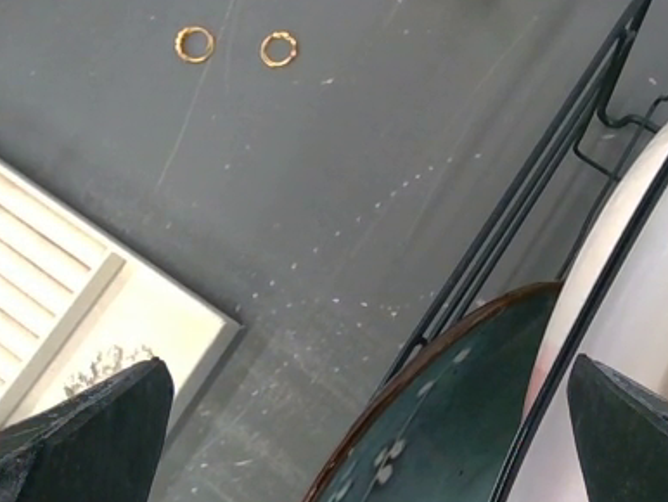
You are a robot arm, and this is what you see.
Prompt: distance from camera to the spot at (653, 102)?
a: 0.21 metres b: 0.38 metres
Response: b: 0.38 metres

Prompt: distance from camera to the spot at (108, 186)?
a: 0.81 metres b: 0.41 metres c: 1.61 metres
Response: b: 0.41 metres

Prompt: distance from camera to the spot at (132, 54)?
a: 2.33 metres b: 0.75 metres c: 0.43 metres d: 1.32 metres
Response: c: 0.43 metres

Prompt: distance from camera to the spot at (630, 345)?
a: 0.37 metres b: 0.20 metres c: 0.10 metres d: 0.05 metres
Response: b: 0.20 metres

